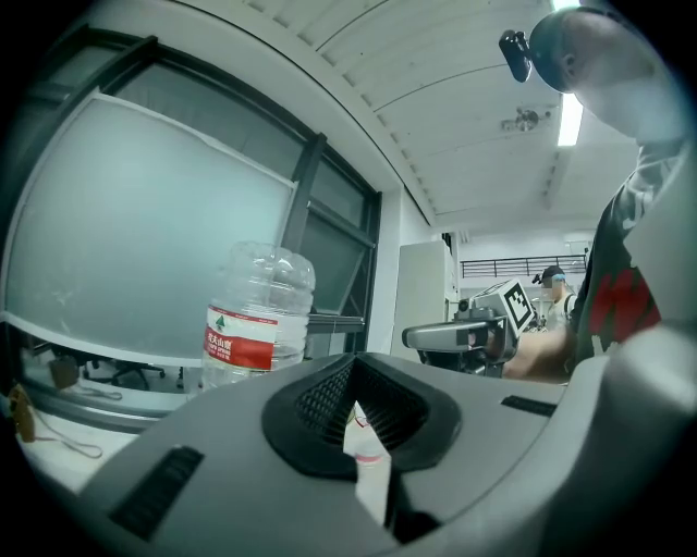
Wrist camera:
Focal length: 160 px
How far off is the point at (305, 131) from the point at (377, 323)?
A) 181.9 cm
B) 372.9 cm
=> A
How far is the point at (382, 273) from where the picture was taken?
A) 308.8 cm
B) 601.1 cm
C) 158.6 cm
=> C
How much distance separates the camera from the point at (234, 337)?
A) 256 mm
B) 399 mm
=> A
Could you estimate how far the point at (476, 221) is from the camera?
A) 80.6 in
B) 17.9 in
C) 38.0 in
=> A
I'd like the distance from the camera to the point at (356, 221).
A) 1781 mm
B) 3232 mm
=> A
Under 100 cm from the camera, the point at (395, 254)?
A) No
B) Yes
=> A
